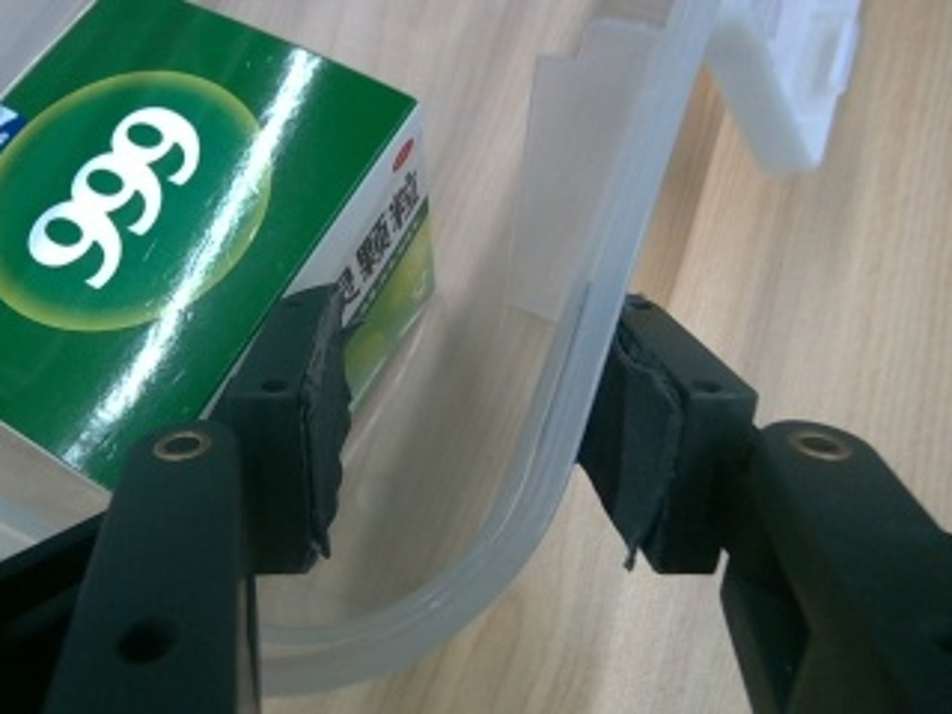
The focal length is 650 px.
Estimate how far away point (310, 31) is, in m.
0.23
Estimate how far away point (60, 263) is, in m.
0.11
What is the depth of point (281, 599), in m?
0.16
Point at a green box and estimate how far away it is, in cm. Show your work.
Pixel: (182, 179)
Edges: (25, 435), (287, 42)
Apparent span = √((287 - 25)² + (435 - 42)²) = 472 px
Real span ≈ 8.4 cm
Depth = focal length × real span / apparent span = 650 × 8.4 / 472 = 11.6 cm
